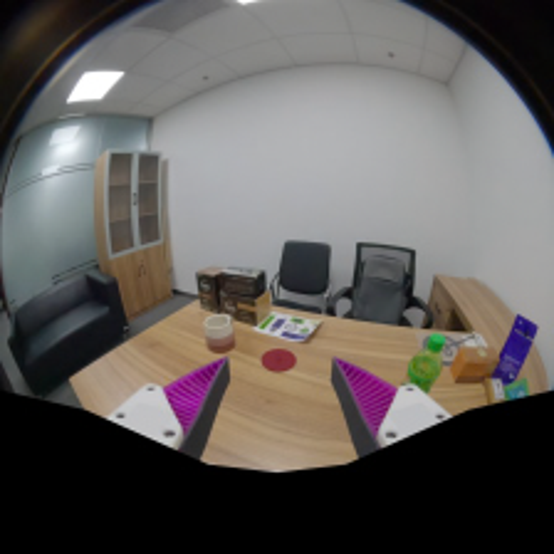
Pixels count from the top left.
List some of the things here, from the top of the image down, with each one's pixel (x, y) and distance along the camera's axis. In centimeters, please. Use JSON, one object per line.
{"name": "wooden cabinet", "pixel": [127, 184], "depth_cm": 169.5}
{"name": "black office chair", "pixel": [302, 265], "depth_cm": 159.9}
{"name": "dark brown box", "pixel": [233, 280], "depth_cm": 66.7}
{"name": "brown cardboard box", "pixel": [208, 280], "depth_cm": 72.0}
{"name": "black office chair", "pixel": [382, 288], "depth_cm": 114.8}
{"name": "dark brown box", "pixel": [206, 302], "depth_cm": 75.7}
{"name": "brown cardboard box", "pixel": [248, 310], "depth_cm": 67.0}
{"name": "magazine", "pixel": [278, 325], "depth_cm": 68.5}
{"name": "white and brown cup", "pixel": [218, 330], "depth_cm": 52.4}
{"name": "red round coaster", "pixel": [278, 359], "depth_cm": 52.0}

